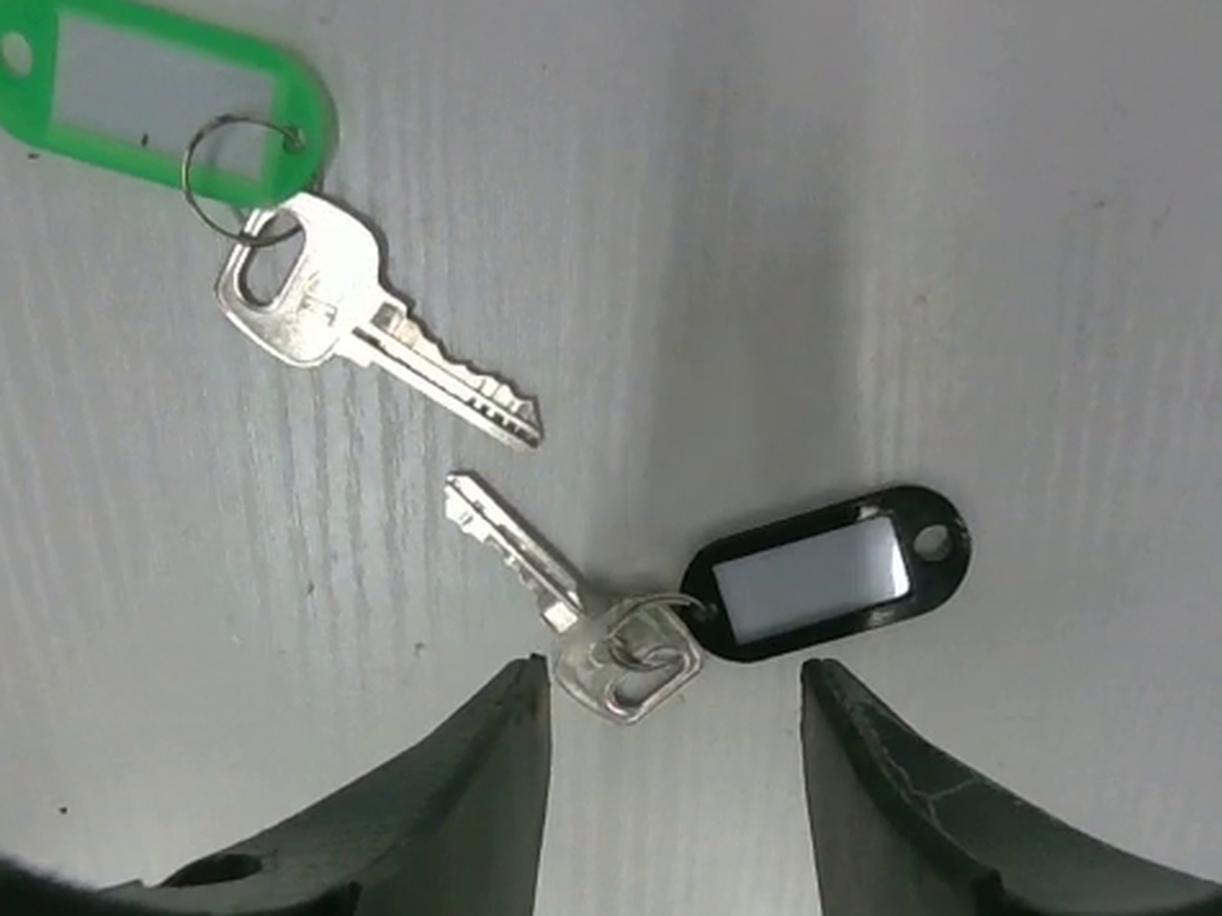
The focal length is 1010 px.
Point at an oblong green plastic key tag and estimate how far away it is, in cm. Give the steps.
Location: (104, 78)
Edge pixels: (125, 171), (171, 13)
Span in pixels = sqrt((171 - 125)**2 + (171 - 13)**2) = 165 px
Actual span ~ 2.2 cm
Distance = focal length * actual span / span in pixels = 1010 * 2.2 / 165 = 13.5 cm
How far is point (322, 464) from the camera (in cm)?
15.9
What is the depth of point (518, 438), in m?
0.157
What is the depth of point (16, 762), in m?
0.180
